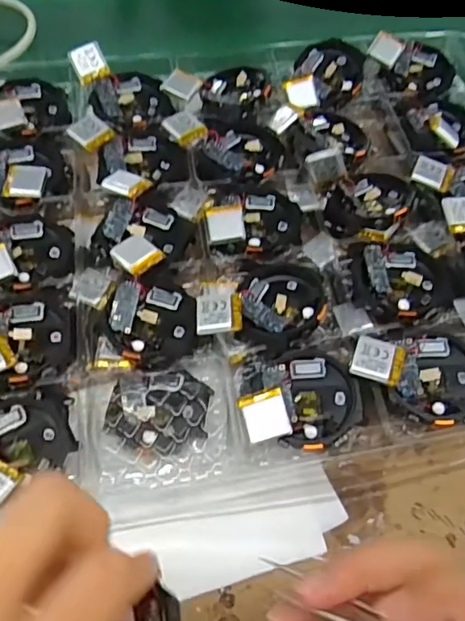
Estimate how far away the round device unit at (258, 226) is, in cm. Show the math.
Endpoints: (201, 219), (303, 219)
True size ≈ 6.1 cm
Size in the image = 303 - 201 = 102 px
Focal length ≈ 540 px
Depth = focal length · true size / size in the image = 540 · 6.1 / 102 = 32.3 cm
